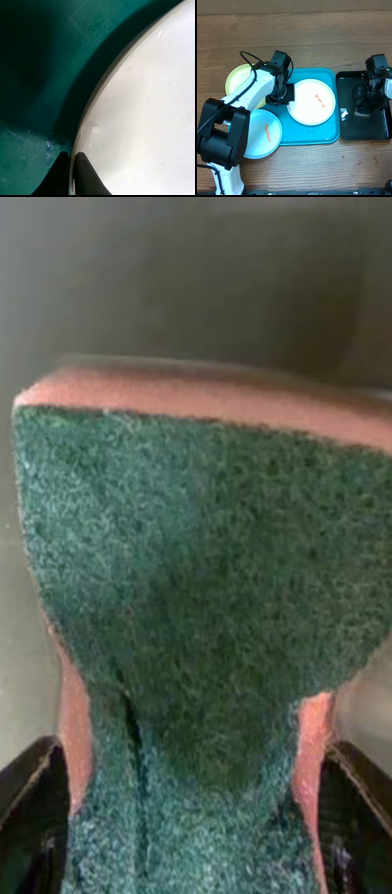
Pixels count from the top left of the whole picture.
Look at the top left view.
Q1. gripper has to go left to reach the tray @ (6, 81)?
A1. yes

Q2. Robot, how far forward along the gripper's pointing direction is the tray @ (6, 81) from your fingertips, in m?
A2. 0.009m

